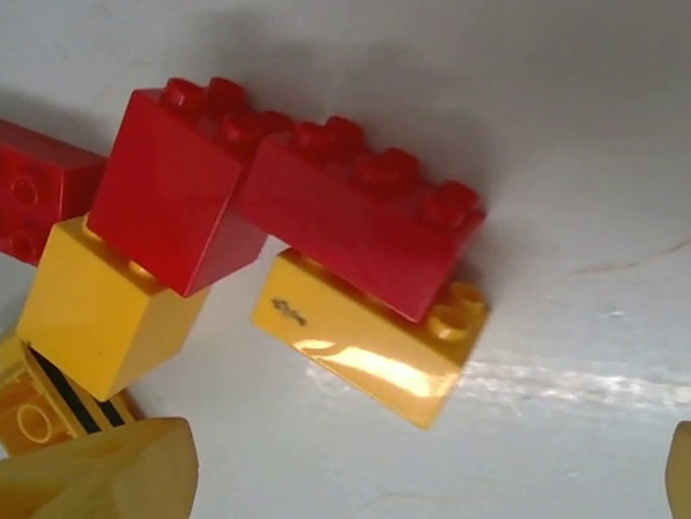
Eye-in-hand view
Input: Would a gripper nudging the studded yellow brick located at (105, 320) straight to the image's vertical midline push it left or right?
Output: right
Input: From the camera's view, which side of the studded yellow brick located at (105, 320), right or left, is farther from the gripper?
Output: left
